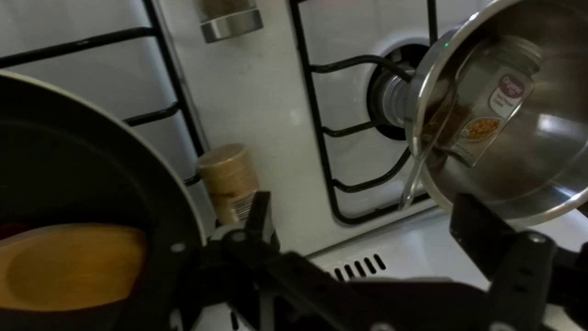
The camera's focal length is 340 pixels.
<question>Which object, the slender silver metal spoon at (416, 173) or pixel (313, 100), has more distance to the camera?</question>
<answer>Probably pixel (313, 100).</answer>
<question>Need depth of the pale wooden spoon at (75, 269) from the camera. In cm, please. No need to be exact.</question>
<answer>Roughly 25 centimetres from the viewpoint.</answer>
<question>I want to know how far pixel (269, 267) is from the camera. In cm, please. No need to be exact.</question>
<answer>Looks like 9 centimetres.</answer>
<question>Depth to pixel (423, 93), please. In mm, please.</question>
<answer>The depth is 222 millimetres.</answer>
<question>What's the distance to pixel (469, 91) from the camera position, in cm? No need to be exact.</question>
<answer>About 28 centimetres.</answer>
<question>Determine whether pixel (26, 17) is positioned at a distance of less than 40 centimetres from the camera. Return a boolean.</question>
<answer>True</answer>
